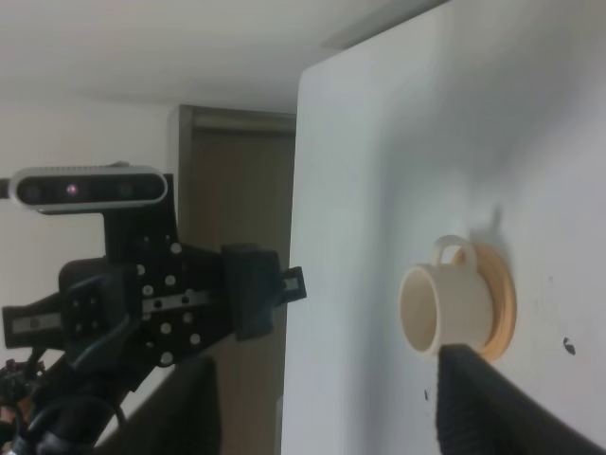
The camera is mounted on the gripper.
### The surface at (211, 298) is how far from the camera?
31.2 cm

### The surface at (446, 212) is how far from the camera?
40.9 cm

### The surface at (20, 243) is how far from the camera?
91.3 cm

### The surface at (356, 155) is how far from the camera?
57.2 cm

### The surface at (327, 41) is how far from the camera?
64.2 cm

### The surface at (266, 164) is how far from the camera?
105.8 cm

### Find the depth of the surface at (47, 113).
93.6 cm

